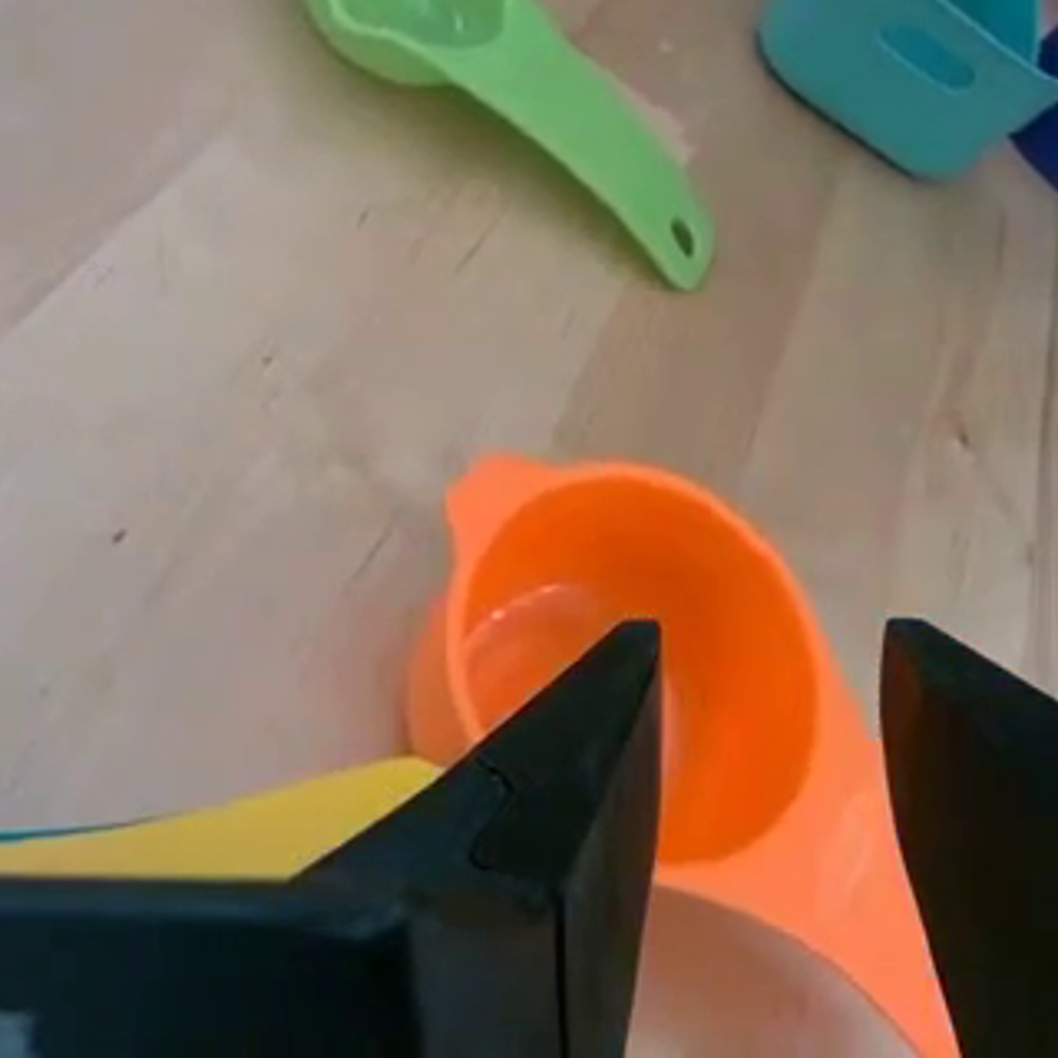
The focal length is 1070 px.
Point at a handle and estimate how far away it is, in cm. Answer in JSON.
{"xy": [530, 77], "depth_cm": 26.5}
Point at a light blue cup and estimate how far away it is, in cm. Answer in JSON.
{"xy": [904, 4], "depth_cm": 32.2}
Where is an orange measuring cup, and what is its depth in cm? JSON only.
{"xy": [596, 543], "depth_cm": 20.4}
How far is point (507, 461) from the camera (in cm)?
18.2
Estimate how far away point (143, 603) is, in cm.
17.8
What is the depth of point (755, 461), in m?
0.271
